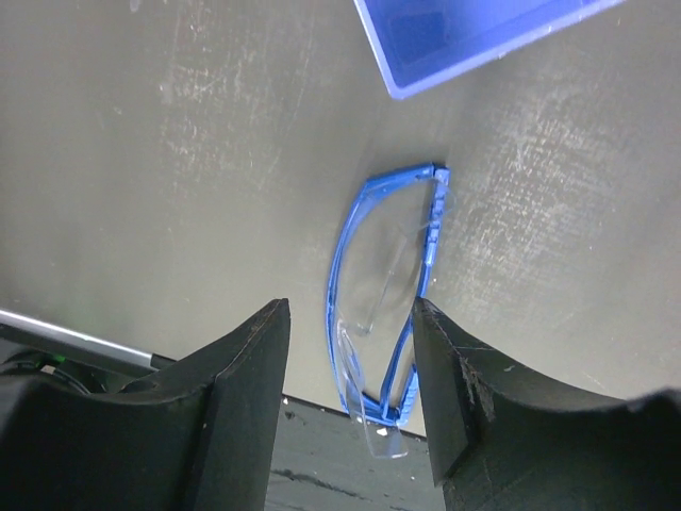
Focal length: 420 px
- the depth at the spot at pixel 657,50?
- 6.1 inches.
- Tell me how far it is between the spot at pixel 657,50 and the spot at pixel 447,490.
- 6.8 inches.
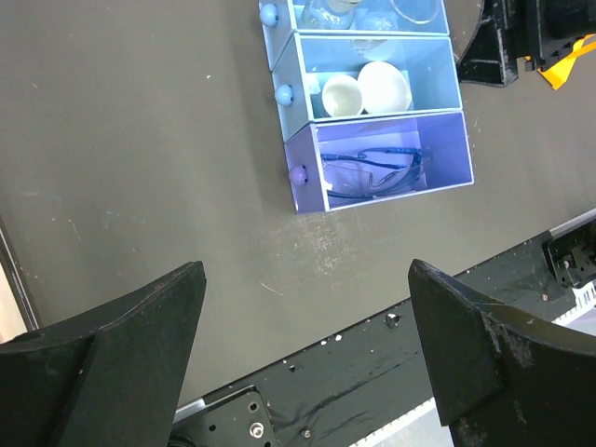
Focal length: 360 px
- the depth at the spot at pixel 509,135?
- 18.8 inches.
- Tell me how far it is between the spot at pixel 419,176 and the spot at pixel 509,135.
- 6.5 inches.
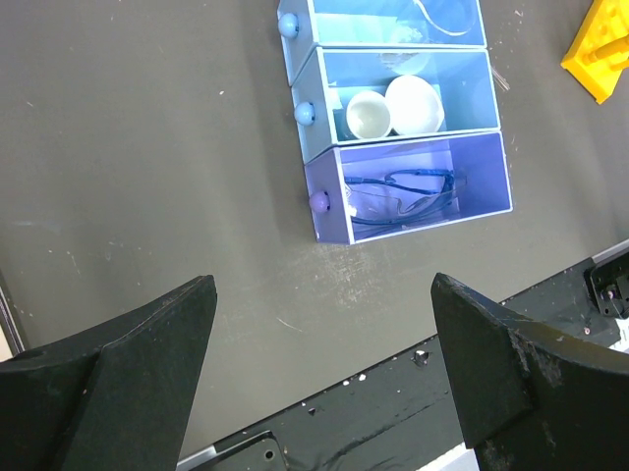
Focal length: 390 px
- the depth at the spot at pixel 527,87?
- 17.8 inches.
- Tell me how far it is between the spot at pixel 328,239 and the spot at pixel 527,87.
- 12.7 inches.
